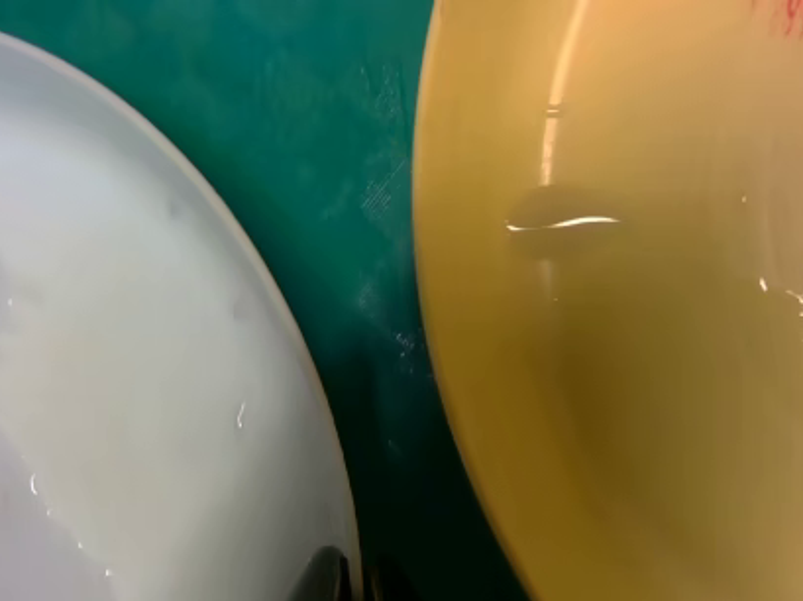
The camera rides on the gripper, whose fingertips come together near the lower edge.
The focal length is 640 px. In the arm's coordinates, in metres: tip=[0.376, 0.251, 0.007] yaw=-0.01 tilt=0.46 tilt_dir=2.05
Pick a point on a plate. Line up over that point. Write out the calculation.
Plate: pixel (42, 493)
Where the gripper would land: (358, 575)
Offset right in the picture ≈ -0.058 m
Offset up in the picture ≈ 0.009 m
Picture right, in the arm's axes = (cos(yaw), sin(yaw)) = (cos(-0.01), sin(-0.01)) = (1.000, -0.010)
Picture up, in the arm's axes = (-sin(yaw), cos(yaw)) = (0.010, 1.000)
Move = offset right * picture right + offset up * picture up = -0.058 * (1.000, -0.010) + 0.009 * (0.010, 1.000) = (-0.058, 0.010) m
Target = tip + move = (0.376, 0.251) + (-0.058, 0.010) = (0.318, 0.261) m
Length of the move = sqrt((-0.058)^2 + 0.010^2) = 0.059 m
Lined up before the move (within 0.02 m)? 0.059 >= 0.02, so no
